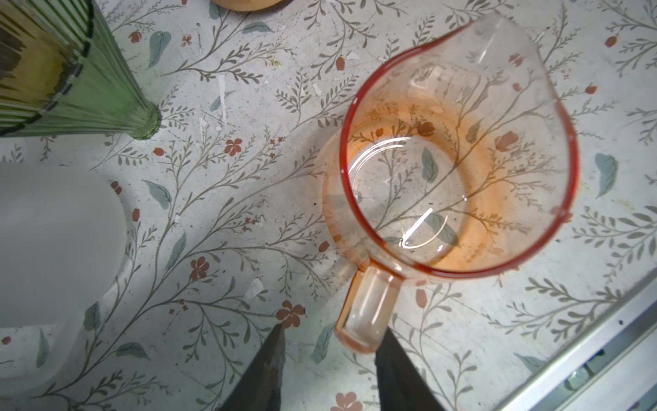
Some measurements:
nearer item, the surface at <64, 93> vs the surface at <438, 253>	surface at <64, 93>
farther of the surface at <131, 393> and the surface at <89, 162>	surface at <89, 162>
3D dist the surface at <131, 393> to the surface at <297, 203> (m)	0.170
estimated depth of the surface at <441, 322> (m)	0.147
the surface at <559, 235> range from camera (m)	0.147
camera depth of the surface at <297, 203> (m)	0.168
